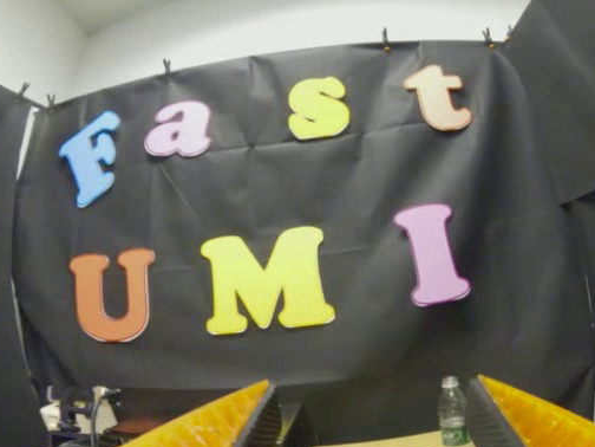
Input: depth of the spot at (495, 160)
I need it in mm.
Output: I'd estimate 1021 millimetres.
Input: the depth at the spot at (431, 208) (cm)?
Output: It's roughly 101.0 centimetres from the lens.
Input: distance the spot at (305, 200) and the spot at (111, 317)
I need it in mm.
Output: Roughly 701 millimetres.
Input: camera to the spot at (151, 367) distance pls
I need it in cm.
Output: Estimated at 95.2 centimetres.
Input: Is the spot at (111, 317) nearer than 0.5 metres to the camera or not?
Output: no
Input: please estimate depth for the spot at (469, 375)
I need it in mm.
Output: Somewhere near 880 millimetres.
